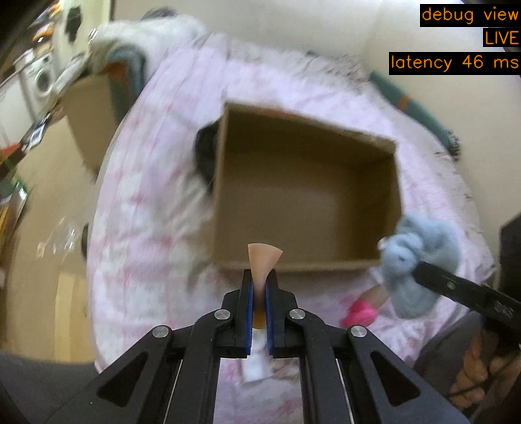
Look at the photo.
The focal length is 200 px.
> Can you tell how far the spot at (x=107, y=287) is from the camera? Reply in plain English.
20.6 centimeters or so.
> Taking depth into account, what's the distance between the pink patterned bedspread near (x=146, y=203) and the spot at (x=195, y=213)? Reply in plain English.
~8.2 centimeters
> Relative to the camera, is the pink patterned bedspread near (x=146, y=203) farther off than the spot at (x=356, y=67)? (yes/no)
no
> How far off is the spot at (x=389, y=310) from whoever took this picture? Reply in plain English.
That's 26.9 centimeters.
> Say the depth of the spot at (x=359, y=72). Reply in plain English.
Depth: 111.2 centimeters.
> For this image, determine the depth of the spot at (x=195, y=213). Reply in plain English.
Estimated at 29.7 centimeters.
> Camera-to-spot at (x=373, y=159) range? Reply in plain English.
Its depth is about 30.1 centimeters.
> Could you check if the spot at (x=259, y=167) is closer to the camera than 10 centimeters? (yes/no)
no
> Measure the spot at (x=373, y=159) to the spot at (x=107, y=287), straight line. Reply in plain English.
Approximately 46.6 centimeters.
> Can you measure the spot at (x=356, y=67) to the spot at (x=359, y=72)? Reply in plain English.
Estimated: 6.4 centimeters.
